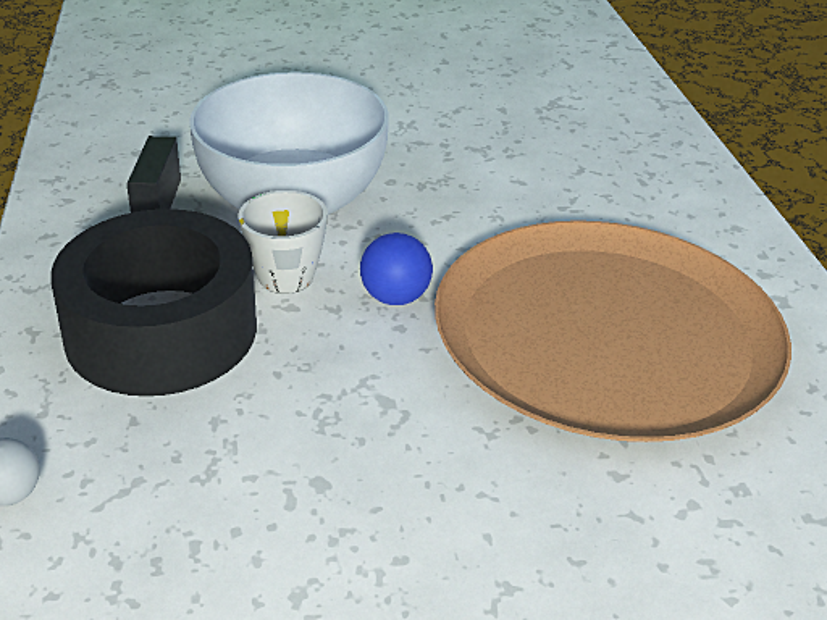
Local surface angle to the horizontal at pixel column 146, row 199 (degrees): 90 degrees
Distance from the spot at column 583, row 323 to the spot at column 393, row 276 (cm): 11.3 centimetres
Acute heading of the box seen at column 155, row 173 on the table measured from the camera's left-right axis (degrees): 89 degrees
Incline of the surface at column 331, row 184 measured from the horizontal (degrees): 81 degrees
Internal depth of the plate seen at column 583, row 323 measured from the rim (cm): 1.1 centimetres
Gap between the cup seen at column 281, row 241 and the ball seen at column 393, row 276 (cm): 2.5 centimetres
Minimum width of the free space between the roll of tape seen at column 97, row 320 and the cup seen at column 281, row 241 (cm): 0.5 centimetres
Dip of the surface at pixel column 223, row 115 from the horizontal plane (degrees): 81 degrees
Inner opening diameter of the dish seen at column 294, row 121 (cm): 12.7 centimetres
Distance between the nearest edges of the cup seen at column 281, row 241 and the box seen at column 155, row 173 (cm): 7.3 centimetres
